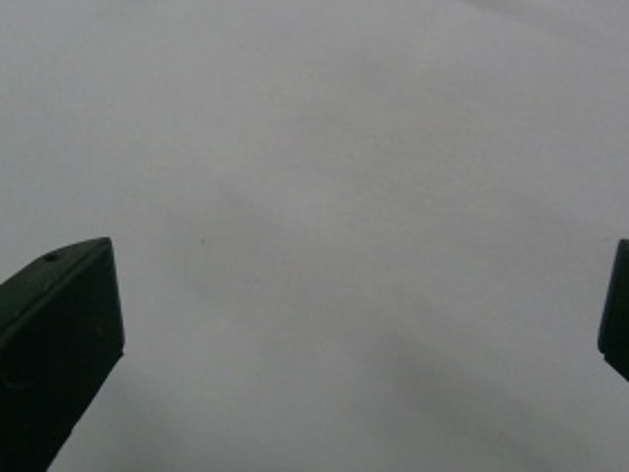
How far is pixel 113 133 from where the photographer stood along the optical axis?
0.201 m

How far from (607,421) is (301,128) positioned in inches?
5.55

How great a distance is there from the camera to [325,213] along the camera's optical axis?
0.175 meters

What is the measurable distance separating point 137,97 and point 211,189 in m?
0.060

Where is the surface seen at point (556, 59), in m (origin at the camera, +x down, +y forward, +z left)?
(-0.070, 0.191, -0.096)

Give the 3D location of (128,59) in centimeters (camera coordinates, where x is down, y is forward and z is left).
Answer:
(-7.9, 21.6, 8.3)

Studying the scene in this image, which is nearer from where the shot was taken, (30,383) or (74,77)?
(30,383)

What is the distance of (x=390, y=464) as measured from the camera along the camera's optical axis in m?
0.142

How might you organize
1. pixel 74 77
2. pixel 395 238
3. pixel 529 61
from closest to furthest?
pixel 395 238 → pixel 529 61 → pixel 74 77

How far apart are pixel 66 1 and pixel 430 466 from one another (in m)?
0.259

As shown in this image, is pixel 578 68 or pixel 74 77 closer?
pixel 578 68

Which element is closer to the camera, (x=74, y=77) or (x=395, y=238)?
(x=395, y=238)

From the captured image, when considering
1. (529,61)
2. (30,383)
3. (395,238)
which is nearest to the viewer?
(30,383)

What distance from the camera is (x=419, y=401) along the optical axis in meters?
0.148

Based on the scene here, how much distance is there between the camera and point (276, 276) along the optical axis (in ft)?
0.552

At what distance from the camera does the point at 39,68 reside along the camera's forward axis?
0.221 meters

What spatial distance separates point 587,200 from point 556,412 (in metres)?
0.072

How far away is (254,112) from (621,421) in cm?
16.3

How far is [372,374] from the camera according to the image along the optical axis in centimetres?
15.2

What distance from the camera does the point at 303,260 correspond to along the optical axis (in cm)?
16.9

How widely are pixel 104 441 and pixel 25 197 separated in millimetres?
103

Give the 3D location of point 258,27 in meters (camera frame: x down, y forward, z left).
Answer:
(-0.093, 0.215, 0.025)

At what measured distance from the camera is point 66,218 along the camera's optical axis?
0.188 m
